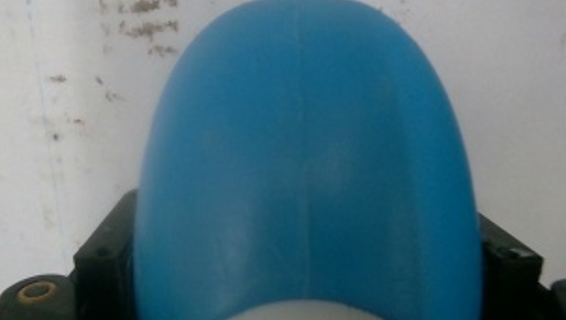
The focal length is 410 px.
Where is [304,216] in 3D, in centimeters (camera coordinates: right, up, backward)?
(0.3, -0.9, -6.6)

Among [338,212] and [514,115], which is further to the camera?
[514,115]

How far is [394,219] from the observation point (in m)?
0.068

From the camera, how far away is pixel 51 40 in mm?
202

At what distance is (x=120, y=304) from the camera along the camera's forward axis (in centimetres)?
7.0

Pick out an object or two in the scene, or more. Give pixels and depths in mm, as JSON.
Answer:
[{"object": "bottle", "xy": [306, 163], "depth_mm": 68}]

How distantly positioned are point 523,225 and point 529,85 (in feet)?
0.246

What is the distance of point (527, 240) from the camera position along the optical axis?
23.3 cm

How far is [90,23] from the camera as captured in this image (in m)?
0.200

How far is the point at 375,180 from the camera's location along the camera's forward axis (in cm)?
6.9

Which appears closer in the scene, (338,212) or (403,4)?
(338,212)

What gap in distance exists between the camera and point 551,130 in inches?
8.53

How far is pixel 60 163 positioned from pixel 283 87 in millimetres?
194

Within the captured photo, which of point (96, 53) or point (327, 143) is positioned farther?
point (96, 53)

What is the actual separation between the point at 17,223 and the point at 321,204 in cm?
23.5

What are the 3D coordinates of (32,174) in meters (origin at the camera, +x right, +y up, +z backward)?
(-0.144, -0.008, -0.221)

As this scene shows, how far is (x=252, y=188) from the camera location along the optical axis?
0.218 feet
